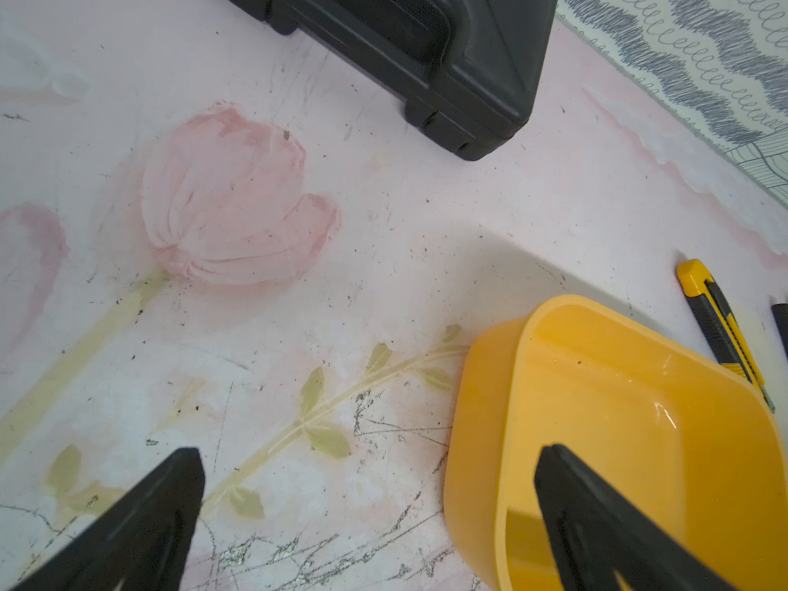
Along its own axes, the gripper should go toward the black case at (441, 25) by five centimetres to the right and eleven centimetres up.
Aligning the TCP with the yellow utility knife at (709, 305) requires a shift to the right.
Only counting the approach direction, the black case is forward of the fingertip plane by twenty-one centimetres.
